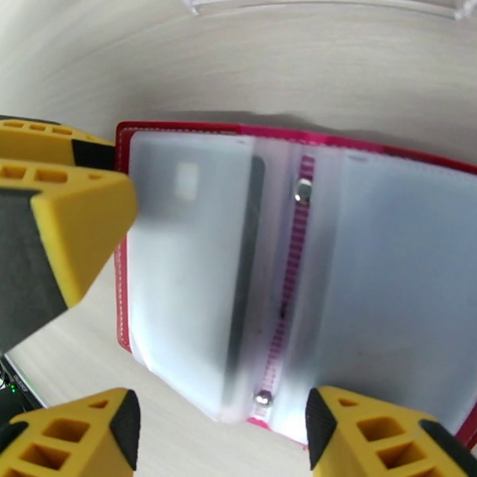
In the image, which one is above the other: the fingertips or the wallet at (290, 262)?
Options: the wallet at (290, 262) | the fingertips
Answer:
the wallet at (290, 262)
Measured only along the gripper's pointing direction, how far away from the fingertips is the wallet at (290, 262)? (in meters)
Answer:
0.021 metres
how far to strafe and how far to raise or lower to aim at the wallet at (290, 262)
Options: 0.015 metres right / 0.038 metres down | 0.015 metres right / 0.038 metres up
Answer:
0.015 metres right / 0.038 metres up
